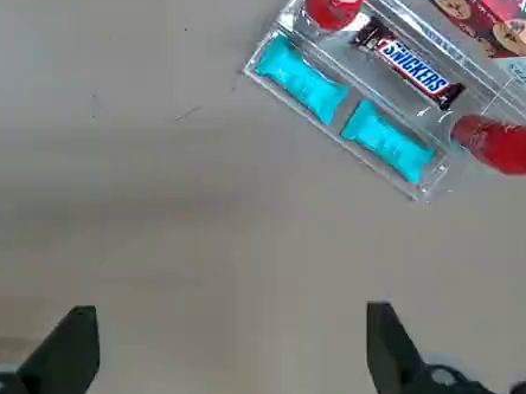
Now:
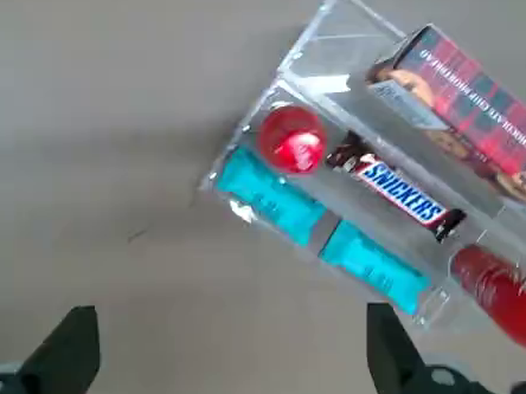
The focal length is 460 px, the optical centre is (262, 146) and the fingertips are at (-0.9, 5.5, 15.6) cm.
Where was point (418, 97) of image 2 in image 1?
out of view
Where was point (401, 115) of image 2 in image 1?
out of view
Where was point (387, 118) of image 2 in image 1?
out of view
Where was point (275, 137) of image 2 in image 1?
out of view
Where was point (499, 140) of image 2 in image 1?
out of view
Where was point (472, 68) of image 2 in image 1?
out of view
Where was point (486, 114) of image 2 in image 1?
out of view
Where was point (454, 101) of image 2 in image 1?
out of view
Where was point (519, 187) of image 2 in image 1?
[509, 33]
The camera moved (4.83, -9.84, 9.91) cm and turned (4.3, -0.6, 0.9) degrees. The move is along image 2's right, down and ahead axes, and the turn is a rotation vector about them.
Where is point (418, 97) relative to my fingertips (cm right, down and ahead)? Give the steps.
In image 1: out of view, so can't triangulate
Depth by eye ≈ 29.0 cm
Right of the camera = (x − centre x) × depth ÷ focal length = (418 − 262) × 29.0 ÷ 460 = 9.8 cm
Down from the camera = (y − centre y) × depth ÷ focal length = (97 − 146) × 29.0 ÷ 460 = -3.1 cm
From the fingertips = (right, down, depth) − fingertips = (9.8, -3.1, 29.0) − (-0.9, 5.5, 15.6) = (10.7, -8.6, 13.4) cm
Between the fingers? no
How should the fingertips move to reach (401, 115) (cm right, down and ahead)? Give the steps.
In image 1: out of view, so can't triangulate
Depth by eye ≈ 36.7 cm
Right of the camera = (x − centre x) × depth ÷ focal length = (401 − 262) × 36.7 ÷ 460 = 11.1 cm
Down from the camera = (y − centre y) × depth ÷ focal length = (115 − 146) × 36.7 ÷ 460 = -2.5 cm
From the fingertips = (right, down, depth) − fingertips = (11.1, -2.5, 36.7) − (-0.9, 5.5, 15.6) = (12.0, -8.0, 21.1) cm
Between the fingers? no
